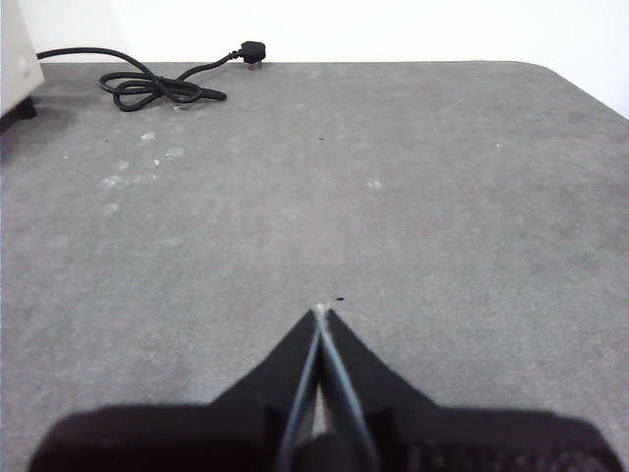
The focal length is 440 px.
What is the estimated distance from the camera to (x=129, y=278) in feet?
0.978

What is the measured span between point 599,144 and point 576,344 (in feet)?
1.018

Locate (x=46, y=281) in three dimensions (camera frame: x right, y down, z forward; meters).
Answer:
(-0.182, 0.031, 0.294)

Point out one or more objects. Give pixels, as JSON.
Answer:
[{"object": "cord", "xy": [157, 86]}]

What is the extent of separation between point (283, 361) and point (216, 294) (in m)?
0.203

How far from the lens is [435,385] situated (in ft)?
0.779

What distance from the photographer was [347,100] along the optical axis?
1.888ft

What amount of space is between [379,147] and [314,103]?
0.467ft

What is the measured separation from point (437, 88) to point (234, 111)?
282 millimetres

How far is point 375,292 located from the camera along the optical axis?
0.293m

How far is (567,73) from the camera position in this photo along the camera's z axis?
74.0 cm

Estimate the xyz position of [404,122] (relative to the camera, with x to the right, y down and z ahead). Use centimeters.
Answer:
(9.6, -13.2, 52.1)

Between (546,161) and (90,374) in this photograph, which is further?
(546,161)

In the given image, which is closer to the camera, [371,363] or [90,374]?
[371,363]

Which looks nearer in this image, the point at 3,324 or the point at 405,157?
the point at 3,324

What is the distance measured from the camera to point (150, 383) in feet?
0.770

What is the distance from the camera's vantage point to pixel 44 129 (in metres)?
0.485

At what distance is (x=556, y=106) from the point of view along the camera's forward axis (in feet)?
1.869
